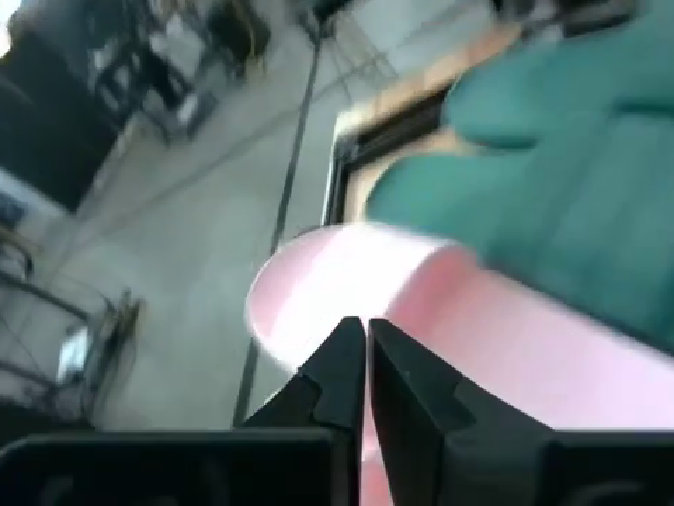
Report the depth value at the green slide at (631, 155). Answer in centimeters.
20.0
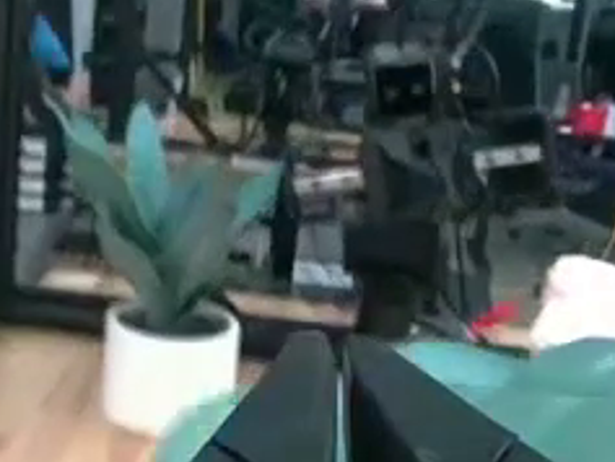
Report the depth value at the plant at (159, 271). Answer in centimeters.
58.4
